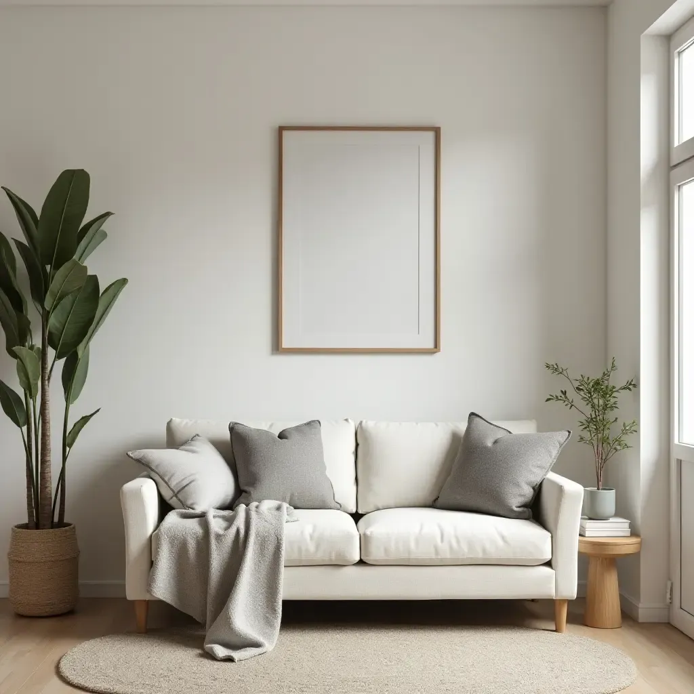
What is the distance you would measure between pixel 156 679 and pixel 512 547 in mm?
1440

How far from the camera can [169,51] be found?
407 cm

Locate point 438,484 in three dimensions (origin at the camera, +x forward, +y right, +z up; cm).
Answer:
(372, 43, -64)

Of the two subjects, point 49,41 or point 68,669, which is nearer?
point 68,669

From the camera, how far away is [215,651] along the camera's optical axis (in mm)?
2928

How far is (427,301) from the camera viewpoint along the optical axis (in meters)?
4.09

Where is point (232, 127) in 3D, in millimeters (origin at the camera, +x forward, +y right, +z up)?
(4074, -587, 1127)

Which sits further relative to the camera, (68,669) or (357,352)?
(357,352)

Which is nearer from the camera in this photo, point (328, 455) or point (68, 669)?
point (68, 669)

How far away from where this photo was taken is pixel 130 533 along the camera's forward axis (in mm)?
3191

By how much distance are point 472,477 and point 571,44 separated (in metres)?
2.32

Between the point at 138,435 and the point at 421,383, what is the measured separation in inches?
58.0

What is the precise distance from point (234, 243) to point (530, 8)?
1956 mm

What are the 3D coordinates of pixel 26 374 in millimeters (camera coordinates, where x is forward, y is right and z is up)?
(3496, -1413, -121)

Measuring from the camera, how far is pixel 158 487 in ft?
11.1

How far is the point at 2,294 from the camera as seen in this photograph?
12.0 feet

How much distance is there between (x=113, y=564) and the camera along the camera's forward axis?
4.03 m

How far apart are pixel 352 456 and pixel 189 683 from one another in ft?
4.56

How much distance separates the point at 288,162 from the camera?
13.3 feet

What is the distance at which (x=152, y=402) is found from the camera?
404 cm

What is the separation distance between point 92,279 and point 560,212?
2360 mm
